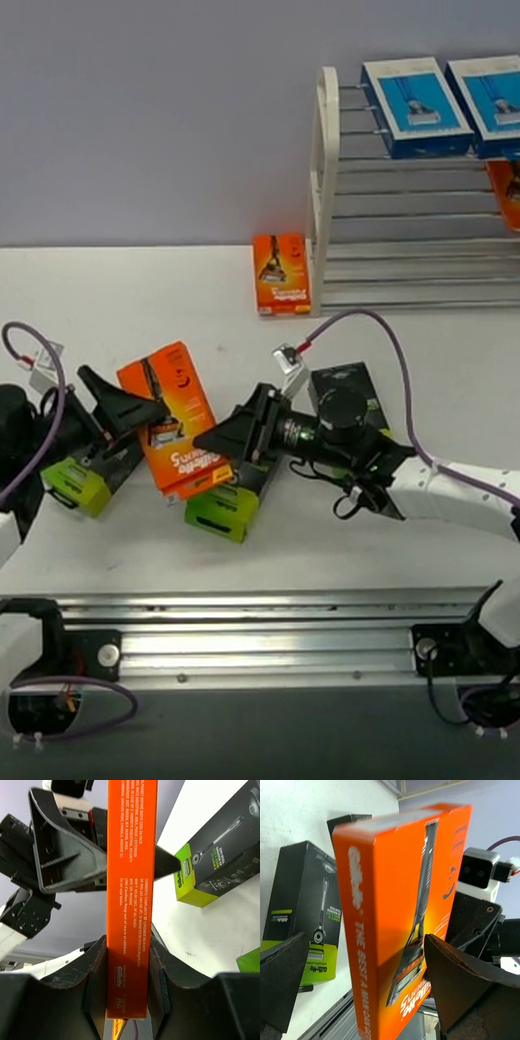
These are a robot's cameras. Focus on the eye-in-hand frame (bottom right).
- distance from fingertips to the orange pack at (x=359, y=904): 5.4 cm
